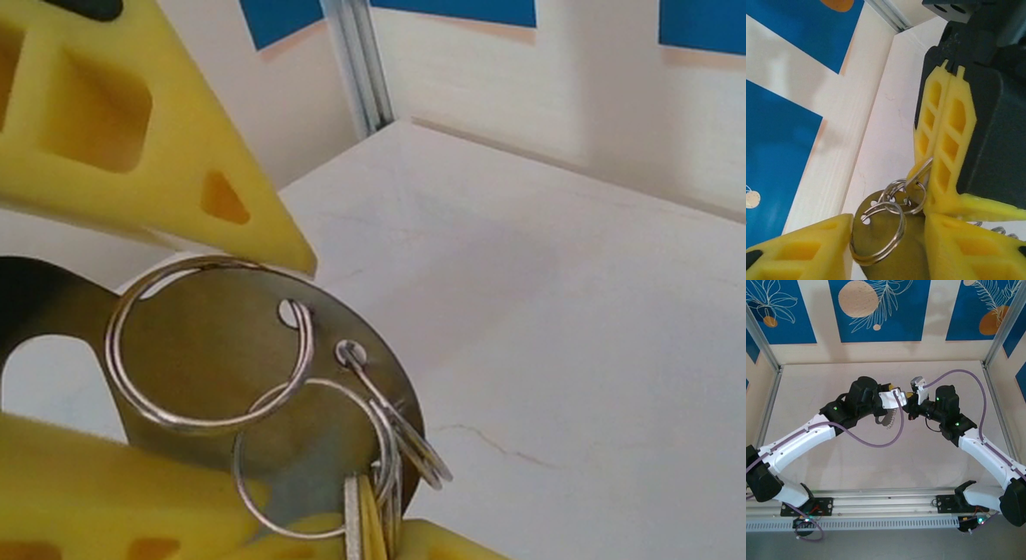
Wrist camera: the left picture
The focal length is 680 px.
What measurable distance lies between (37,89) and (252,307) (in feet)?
0.12

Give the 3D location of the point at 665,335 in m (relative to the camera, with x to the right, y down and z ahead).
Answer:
(0.206, 0.039, 0.479)

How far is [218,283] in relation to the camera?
9.4 centimetres

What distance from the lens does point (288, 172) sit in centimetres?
86.7

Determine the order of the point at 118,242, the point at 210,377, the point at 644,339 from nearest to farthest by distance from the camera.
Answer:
the point at 210,377
the point at 644,339
the point at 118,242

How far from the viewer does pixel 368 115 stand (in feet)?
2.93

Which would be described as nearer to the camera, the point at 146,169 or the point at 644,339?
the point at 146,169

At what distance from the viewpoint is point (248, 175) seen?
80 mm

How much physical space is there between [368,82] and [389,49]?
2.11 inches

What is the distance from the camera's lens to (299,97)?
2.749ft

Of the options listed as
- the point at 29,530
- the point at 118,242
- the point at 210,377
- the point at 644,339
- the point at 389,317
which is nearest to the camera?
the point at 29,530

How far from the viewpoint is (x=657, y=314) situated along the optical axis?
19.52 inches

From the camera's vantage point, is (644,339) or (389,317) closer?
(644,339)

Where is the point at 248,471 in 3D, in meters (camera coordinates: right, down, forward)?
(-0.017, 0.026, 0.090)

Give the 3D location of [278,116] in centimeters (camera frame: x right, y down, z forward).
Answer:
(-11.4, -19.6, 82.9)

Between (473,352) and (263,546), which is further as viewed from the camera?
(473,352)

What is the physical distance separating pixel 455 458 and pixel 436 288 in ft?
0.58

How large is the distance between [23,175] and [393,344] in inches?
18.77

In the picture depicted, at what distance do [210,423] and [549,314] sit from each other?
461mm

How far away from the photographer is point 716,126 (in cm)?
54.5

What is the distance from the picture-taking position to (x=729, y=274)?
1.672 ft

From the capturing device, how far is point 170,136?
75 mm

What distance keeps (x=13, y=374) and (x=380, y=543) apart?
0.64m
